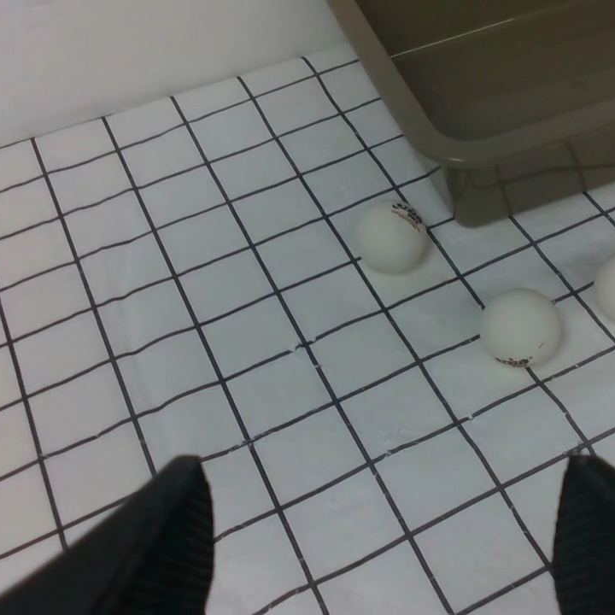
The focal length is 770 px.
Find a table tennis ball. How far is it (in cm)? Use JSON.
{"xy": [521, 319], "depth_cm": 37.8}
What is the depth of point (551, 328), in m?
0.38
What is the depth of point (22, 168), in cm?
50.5
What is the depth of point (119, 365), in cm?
41.5
